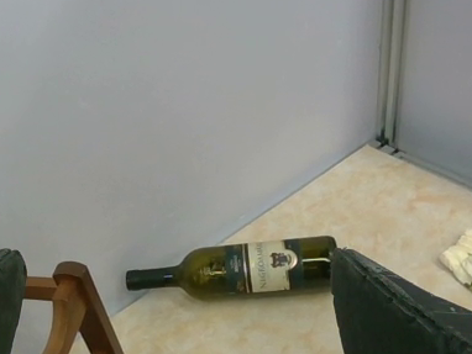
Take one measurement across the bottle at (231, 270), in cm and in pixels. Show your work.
Physical span ≈ 6.5 cm
Edge pixels: (229, 246), (234, 293)
Span in the image = √((234 − 229)² + (293 − 246)²) = 47 px
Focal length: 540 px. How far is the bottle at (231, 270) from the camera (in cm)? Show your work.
Distance = focal length × physical span / span in the image = 540 × 6.5 / 47 = 74.7 cm
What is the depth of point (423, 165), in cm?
92.3
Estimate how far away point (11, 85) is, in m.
0.562
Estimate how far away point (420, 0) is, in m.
0.832
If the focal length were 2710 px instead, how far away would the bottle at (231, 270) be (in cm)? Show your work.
Distance = focal length × physical span / span in the image = 2710 × 6.5 / 47 = 374.8 cm
